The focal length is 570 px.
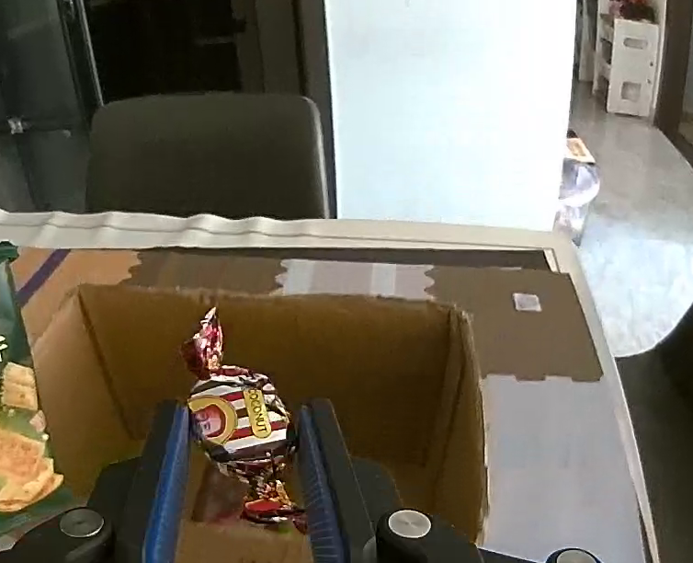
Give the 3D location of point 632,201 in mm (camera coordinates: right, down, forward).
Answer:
(1289, -334, 2281)

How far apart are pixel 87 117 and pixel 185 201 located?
103.5cm

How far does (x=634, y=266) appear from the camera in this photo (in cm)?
188.1

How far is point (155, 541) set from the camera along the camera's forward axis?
0.074 metres

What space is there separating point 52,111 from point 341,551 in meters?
1.894

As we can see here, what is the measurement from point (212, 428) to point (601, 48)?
3.817 metres

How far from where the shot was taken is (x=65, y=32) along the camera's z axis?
1409 millimetres

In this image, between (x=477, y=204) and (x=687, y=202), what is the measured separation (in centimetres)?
149.2

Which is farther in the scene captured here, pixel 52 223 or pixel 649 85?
pixel 649 85

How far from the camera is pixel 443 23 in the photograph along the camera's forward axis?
120.9cm

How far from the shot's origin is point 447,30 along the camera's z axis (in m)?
1.218

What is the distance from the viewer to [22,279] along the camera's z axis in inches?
23.17

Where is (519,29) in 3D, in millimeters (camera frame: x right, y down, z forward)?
(425, -573, 1192)

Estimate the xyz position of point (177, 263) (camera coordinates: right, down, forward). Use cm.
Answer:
(-18.8, -2.0, 61.3)

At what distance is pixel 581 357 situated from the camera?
1.575ft

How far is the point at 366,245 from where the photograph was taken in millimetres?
636

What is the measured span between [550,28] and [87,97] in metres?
1.315

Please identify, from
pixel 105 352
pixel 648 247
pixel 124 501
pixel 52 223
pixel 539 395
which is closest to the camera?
pixel 124 501

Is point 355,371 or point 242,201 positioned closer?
point 355,371

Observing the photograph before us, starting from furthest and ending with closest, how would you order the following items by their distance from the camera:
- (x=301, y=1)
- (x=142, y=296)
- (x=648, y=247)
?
1. (x=648, y=247)
2. (x=301, y=1)
3. (x=142, y=296)

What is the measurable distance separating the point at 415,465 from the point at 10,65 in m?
1.812

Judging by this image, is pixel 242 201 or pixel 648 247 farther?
pixel 648 247

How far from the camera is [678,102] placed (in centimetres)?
292.3
